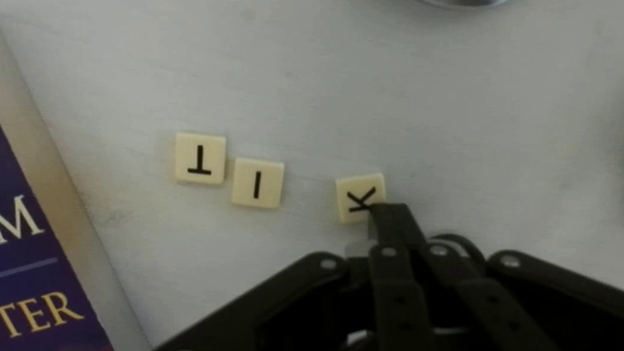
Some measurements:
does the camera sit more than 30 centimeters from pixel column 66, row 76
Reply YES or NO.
NO
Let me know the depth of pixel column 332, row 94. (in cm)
16.1
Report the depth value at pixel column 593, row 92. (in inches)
6.4
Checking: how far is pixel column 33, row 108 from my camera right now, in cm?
15.9
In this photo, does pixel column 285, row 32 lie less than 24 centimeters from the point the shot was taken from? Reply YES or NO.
YES
